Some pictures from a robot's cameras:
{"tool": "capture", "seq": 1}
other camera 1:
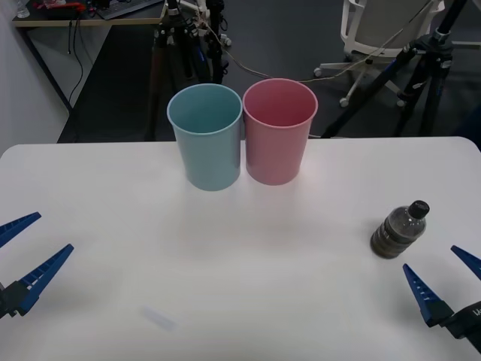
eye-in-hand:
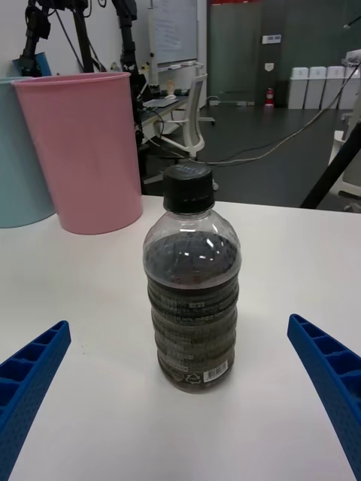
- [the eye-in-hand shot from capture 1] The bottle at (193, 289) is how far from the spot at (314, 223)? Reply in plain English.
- Around 36.3 cm.
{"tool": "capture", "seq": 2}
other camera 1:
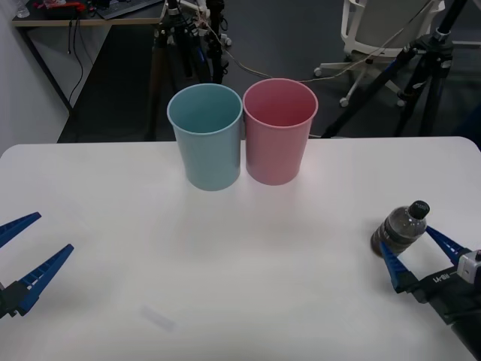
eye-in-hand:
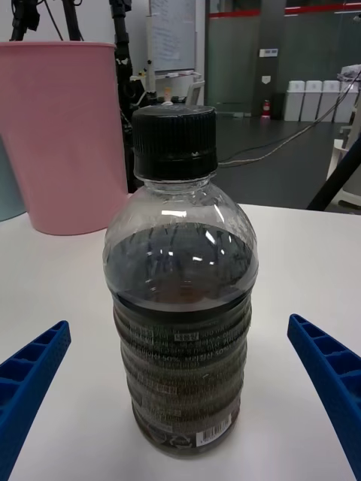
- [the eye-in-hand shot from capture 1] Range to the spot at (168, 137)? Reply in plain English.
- 258.2 cm, roughly.
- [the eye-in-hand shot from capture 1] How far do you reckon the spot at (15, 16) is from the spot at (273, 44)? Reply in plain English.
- They're about 515.9 cm apart.
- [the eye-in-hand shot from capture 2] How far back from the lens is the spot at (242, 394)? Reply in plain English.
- It's roughly 20.2 cm from the lens.
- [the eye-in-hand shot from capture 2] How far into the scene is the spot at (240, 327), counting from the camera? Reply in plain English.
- Depth: 13.0 cm.
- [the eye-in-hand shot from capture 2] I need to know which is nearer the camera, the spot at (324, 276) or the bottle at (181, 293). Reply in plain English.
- It looks like the bottle at (181, 293) is nearer.
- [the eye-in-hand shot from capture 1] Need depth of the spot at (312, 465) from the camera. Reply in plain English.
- The depth is 19.9 cm.
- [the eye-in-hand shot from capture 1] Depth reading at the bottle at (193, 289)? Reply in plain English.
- About 18.3 cm from the camera.
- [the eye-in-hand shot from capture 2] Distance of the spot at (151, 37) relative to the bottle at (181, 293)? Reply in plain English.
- I'd say 347.2 cm.
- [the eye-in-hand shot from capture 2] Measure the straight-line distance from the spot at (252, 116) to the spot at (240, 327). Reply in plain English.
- About 678.4 cm, straight-line.
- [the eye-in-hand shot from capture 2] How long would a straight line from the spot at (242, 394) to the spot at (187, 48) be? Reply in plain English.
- Somewhere around 468.5 cm.
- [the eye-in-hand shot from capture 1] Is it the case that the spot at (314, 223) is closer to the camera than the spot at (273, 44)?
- yes
